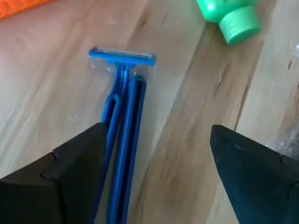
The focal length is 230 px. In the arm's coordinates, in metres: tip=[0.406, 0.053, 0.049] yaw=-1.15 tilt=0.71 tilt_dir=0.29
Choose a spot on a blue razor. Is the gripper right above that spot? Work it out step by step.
Blue razor: pixel (122, 107)
Where the gripper would land: (150, 147)
Offset right in the image ~ -0.018 m
Offset up in the image ~ 0.022 m
Image right, in the arm's axes = (cos(yaw), sin(yaw)) = (cos(-1.15), sin(-1.15)) = (0.408, -0.913)
Image up, in the arm's axes = (-sin(yaw), cos(yaw)) = (0.913, 0.408)
Move = offset right * image right + offset up * image up = -0.018 * (0.408, -0.913) + 0.022 * (0.913, 0.408) = (0.013, 0.025) m
Goal = tip + move = (0.406, 0.053) + (0.013, 0.025) = (0.419, 0.078) m
Length of the move = sqrt(0.013**2 + 0.025**2) = 0.028 m
Lined up (within 0.02 m)? 0.028 >= 0.02, so no
